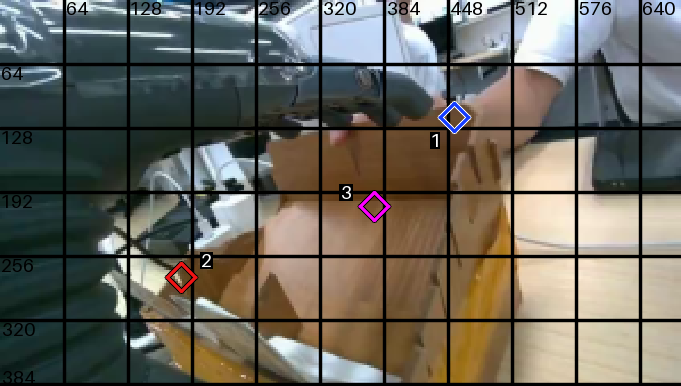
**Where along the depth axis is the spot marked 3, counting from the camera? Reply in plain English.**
The distance from the camera to the spot marked 3 is 0.271 m.

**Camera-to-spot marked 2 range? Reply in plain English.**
Along the camera's viewing axis, the spot marked 2 is 0.255 m out.

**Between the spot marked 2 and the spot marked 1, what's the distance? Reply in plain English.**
The spot marked 2 and the spot marked 1 sit about 0.222 m from each other.

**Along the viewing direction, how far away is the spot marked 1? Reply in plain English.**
The distance from the camera to the spot marked 1 comes out to 0.209 m.

